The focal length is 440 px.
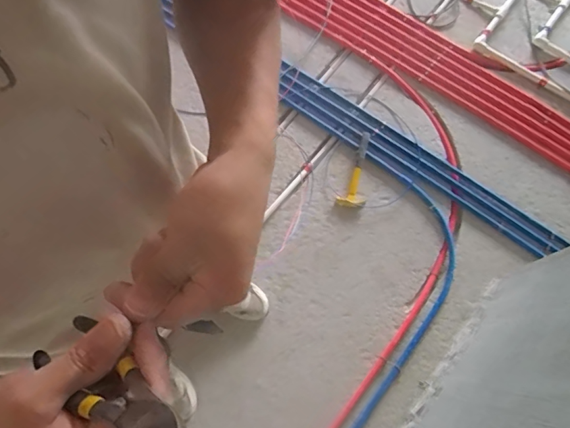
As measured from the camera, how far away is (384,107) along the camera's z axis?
1640 millimetres

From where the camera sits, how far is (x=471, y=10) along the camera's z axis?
1.77m

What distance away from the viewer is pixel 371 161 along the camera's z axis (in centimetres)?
156.0

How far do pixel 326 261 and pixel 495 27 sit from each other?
44.63 inches

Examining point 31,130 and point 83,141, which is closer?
point 31,130

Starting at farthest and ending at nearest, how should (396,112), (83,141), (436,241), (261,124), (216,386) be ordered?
(396,112)
(436,241)
(216,386)
(261,124)
(83,141)

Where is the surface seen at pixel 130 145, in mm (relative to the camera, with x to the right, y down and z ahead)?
(-97, -43, 279)

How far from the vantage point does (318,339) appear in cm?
138.6

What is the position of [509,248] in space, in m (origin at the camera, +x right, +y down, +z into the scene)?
(0.740, 0.114, 1.465)

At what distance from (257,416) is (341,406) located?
0.822 feet

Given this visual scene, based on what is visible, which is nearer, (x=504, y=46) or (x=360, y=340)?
(x=360, y=340)

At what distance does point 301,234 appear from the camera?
1470 mm

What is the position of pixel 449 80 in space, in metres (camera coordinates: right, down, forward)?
(0.618, -0.502, 1.662)

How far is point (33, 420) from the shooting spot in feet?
0.79

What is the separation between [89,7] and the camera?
0.704ft

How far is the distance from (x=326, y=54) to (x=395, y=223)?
2.353 ft

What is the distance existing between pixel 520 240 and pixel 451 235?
22.5cm

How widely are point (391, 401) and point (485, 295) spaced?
444 mm

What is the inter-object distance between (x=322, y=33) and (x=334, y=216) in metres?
0.74

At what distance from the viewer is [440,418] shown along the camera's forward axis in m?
1.08

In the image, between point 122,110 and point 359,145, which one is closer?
point 122,110

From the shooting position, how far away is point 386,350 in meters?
1.37

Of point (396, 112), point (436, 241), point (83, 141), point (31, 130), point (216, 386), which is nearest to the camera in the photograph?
point (31, 130)
